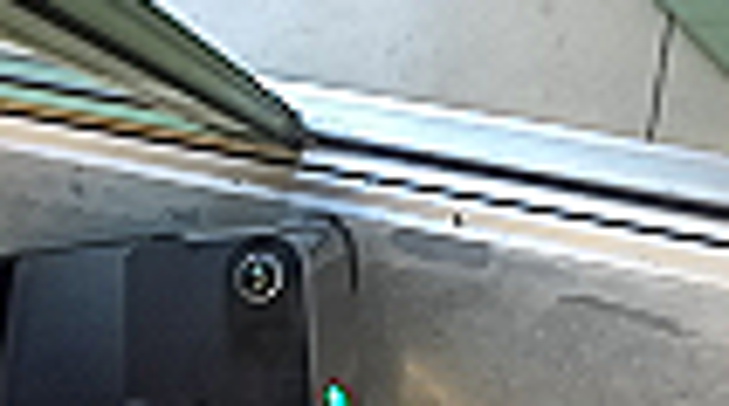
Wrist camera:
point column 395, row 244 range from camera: 96.6 centimeters
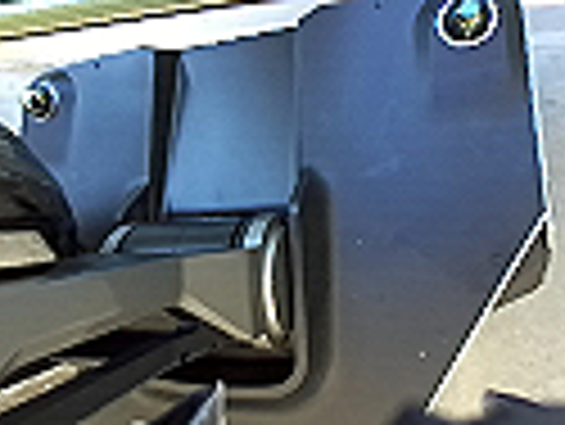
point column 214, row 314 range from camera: 30.4 centimeters
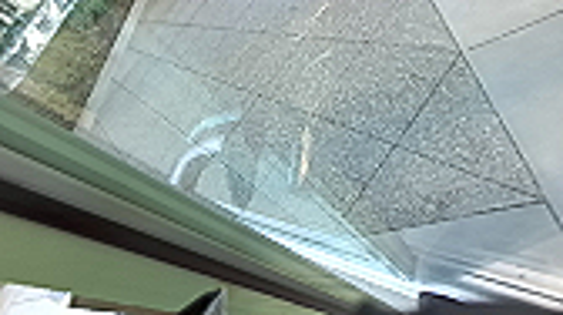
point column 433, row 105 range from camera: 106.7 centimeters
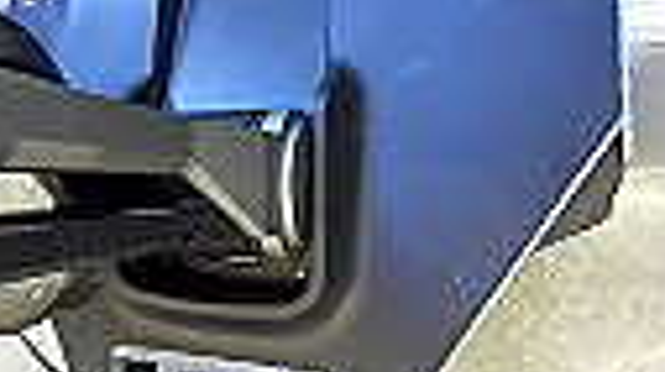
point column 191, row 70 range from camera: 50.2 centimeters
